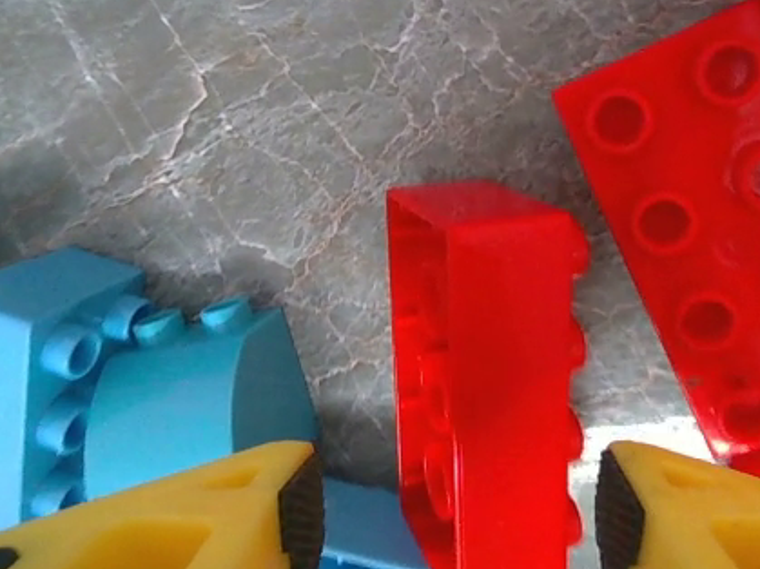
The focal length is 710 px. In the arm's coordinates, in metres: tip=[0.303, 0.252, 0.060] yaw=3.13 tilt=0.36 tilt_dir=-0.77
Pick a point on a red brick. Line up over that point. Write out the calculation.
Red brick: at (487, 394)
Where the gripper would land: (476, 438)
Gap right in the picture ≈ 0.001 m
Gap up in the picture ≈ 0.007 m
Picture right, in the arm's axes = (cos(yaw), sin(yaw)) = (cos(3.13), sin(3.13)) = (-1.000, 0.012)
Picture up, in the arm's axes = (-sin(yaw), cos(yaw)) = (-0.012, -1.000)
Move = gap right * picture right + gap up * picture up = 0.001 * (-1.000, 0.012) + 0.007 * (-0.012, -1.000) = (-0.001, -0.007) m
Goal = tip + move = (0.303, 0.252) + (-0.001, -0.007) = (0.302, 0.245) m
Length of the move = sqrt((-0.001)^2 + (-0.007)^2) = 0.007 m
Lined up already (within 0.02 m)? 0.007 < 0.02, so yes
